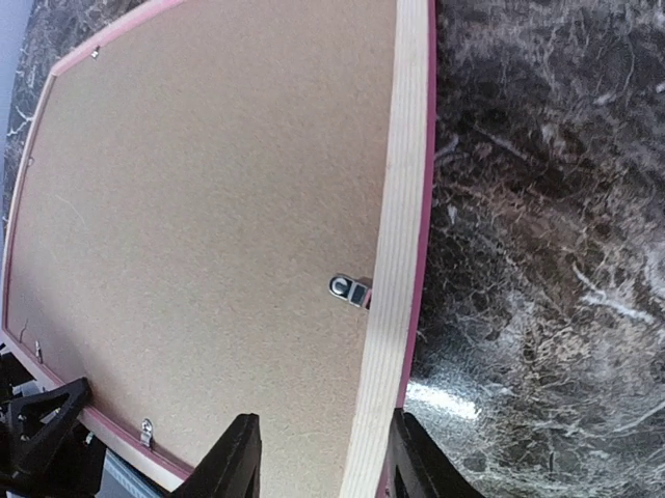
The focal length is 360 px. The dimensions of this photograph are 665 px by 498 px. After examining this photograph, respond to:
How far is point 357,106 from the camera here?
5.96 inches

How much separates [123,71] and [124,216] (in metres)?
0.131

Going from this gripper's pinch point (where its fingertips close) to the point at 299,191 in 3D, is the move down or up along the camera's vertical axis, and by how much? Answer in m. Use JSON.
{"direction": "up", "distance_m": 0.078}

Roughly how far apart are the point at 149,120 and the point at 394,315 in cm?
20.0

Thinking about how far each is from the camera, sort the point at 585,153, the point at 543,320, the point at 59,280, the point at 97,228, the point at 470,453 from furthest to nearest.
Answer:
the point at 59,280
the point at 97,228
the point at 470,453
the point at 543,320
the point at 585,153

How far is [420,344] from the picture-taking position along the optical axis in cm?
18.9

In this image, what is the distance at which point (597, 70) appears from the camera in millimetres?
126

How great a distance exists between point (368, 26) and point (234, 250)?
0.432 feet

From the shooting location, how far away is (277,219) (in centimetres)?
16.2

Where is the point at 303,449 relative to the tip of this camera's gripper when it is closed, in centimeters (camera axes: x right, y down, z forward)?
(-0.9, 4.0, 5.2)

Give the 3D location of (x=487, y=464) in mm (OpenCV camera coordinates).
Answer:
(103, 134, 178)

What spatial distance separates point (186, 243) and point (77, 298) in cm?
12.9

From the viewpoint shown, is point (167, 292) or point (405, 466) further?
point (167, 292)

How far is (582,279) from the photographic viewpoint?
0.146 metres

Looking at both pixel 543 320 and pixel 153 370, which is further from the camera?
pixel 153 370

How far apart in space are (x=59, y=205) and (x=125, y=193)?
10.9 centimetres

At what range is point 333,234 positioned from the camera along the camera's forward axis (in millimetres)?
150

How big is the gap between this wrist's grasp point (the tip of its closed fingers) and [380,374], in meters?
0.040

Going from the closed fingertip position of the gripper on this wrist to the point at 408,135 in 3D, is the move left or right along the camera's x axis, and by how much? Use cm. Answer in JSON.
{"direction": "right", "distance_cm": 3.3}

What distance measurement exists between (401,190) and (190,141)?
5.06 inches

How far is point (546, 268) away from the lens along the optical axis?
154 millimetres

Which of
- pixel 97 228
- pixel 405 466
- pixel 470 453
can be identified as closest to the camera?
pixel 405 466

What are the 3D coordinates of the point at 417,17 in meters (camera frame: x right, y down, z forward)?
(0.043, -0.107, 0.137)

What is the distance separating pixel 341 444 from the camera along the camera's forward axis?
139 mm

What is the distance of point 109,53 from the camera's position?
0.251 m

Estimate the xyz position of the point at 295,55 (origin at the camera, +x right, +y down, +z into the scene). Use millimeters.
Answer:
(-14, -103, 169)

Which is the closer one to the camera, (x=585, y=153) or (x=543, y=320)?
(x=585, y=153)
